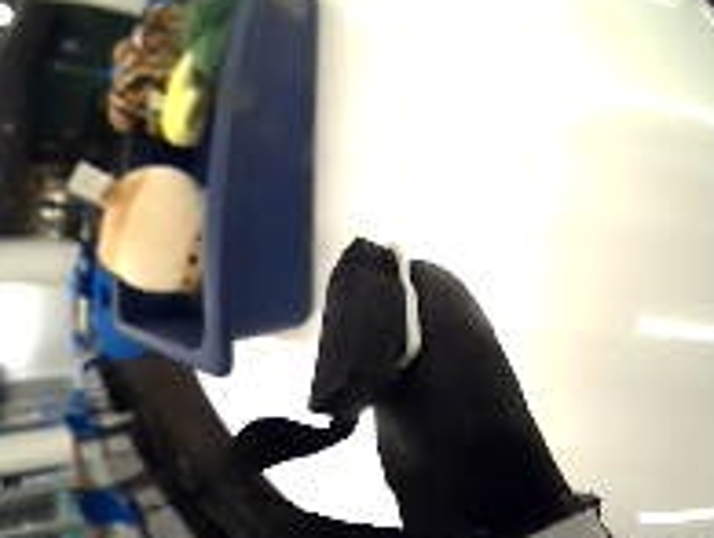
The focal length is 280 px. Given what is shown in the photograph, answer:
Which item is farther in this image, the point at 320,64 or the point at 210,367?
the point at 320,64

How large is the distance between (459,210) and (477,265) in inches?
1.31

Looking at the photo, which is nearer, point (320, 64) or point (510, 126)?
point (510, 126)

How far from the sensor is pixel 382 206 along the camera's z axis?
0.19 metres

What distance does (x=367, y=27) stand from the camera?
0.657ft

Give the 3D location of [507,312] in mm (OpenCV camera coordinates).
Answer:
(83, 23, 152)

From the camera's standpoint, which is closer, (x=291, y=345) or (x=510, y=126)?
(x=510, y=126)

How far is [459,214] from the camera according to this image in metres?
0.17

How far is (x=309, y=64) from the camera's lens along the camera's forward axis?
213mm

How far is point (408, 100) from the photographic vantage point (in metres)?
0.18

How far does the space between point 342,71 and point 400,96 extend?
67 mm

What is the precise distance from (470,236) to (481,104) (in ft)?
0.27

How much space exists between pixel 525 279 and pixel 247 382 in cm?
25.5

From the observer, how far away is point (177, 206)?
0.22m

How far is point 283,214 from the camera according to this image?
180mm

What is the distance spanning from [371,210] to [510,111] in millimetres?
109

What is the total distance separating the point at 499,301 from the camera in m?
0.15

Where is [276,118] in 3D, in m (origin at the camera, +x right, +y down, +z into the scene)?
(-0.050, -0.104, 0.176)

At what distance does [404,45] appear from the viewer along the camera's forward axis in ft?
0.60

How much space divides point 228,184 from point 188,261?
146 mm

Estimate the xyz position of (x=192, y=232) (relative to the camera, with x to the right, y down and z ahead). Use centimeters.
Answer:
(-14.7, -3.6, 22.8)
